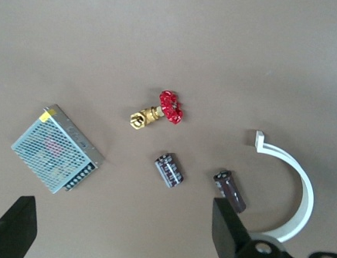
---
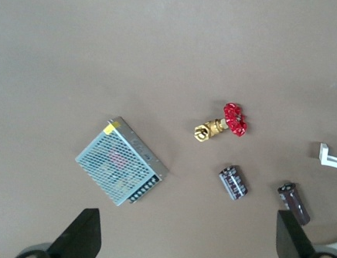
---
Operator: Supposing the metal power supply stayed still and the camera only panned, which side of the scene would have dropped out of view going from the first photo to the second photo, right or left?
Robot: right
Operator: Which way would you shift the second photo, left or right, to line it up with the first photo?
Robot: left
